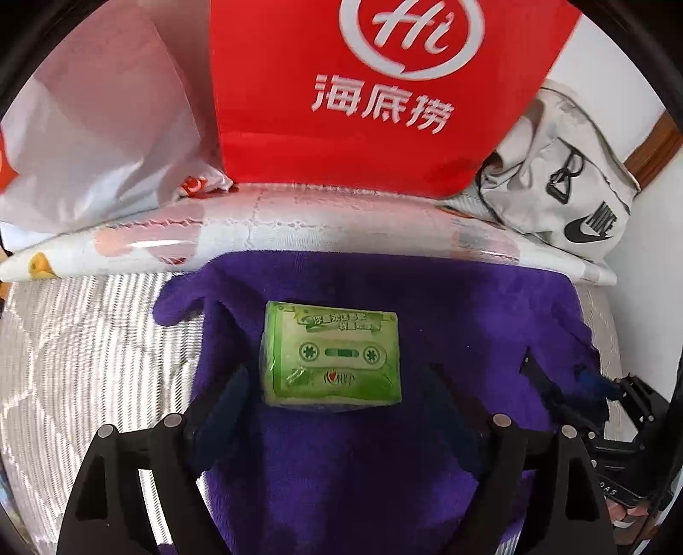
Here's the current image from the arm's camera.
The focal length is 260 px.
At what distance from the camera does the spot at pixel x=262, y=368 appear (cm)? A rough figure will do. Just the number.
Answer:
12
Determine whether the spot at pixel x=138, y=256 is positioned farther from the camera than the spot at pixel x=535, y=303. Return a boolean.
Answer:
false
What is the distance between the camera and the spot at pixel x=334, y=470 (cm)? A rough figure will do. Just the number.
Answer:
13
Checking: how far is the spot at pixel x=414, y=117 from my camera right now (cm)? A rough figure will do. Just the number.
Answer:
14
